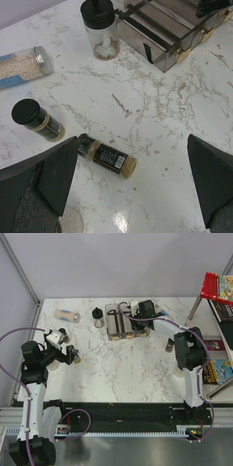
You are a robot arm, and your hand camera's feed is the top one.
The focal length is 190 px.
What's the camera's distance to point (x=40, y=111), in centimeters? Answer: That's 29.4 centimeters.
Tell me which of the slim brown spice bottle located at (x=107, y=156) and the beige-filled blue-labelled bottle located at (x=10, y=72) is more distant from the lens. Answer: The beige-filled blue-labelled bottle lies farther out.
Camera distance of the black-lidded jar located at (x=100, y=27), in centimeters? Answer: 35.3 centimeters or so.
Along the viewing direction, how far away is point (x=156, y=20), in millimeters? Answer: Roughly 466 millimeters from the viewpoint.
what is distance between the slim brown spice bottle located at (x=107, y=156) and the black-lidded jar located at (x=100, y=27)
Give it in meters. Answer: The distance is about 0.233 meters.
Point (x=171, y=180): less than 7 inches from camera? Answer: no
